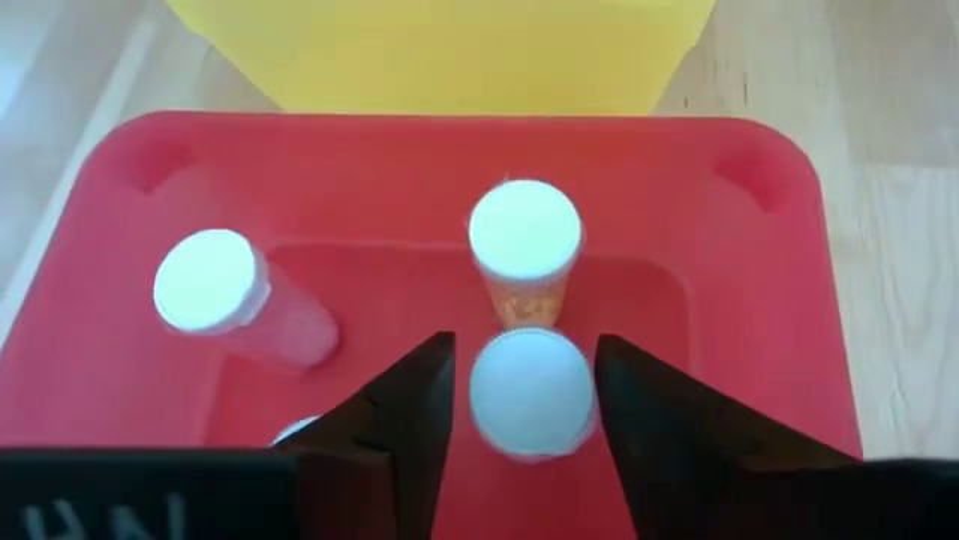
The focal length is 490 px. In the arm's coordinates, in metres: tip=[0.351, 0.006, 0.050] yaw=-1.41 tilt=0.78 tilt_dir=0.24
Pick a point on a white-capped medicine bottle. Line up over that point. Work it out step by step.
White-capped medicine bottle: pixel (523, 393)
Going straight down, the gripper lands at: (528, 359)
Error right in the picture ≈ -0.001 m
Error up in the picture ≈ -0.010 m
Picture right, in the arm's axes = (cos(yaw), sin(yaw)) = (cos(-1.41), sin(-1.41)) = (0.160, -0.987)
Picture up, in the arm's axes = (-sin(yaw), cos(yaw)) = (0.987, 0.160)
Move = error right × picture right + error up × picture up = -0.001 × (0.160, -0.987) + (-0.010) × (0.987, 0.160) = (-0.010, -0.001) m
Target = tip + move = (0.351, 0.006) + (-0.010, -0.001) = (0.341, 0.005) m
Distance to move = √((-0.010)² + (-0.001)²) = 0.010 m
Already lined up (within 0.02 m)? 0.010 < 0.02, so yes
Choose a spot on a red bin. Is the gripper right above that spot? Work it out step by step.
Red bin: pixel (749, 285)
Going straight down, the gripper lands at: (528, 359)
Error right in the picture ≈ 0.062 m
Error up in the picture ≈ 0.023 m
Picture right, in the arm's axes = (cos(yaw), sin(yaw)) = (cos(-1.41), sin(-1.41)) = (0.160, -0.987)
Picture up, in the arm's axes = (-sin(yaw), cos(yaw)) = (0.987, 0.160)
Move = error right × picture right + error up × picture up = 0.062 × (0.160, -0.987) + 0.023 × (0.987, 0.160) = (0.033, -0.058) m
Target = tip + move = (0.351, 0.006) + (0.033, -0.058) = (0.384, -0.052) m
Distance to move = √(0.033² + (-0.058)²) = 0.067 m
Lined up (within 0.02 m)? 0.067 ≥ 0.02, so no
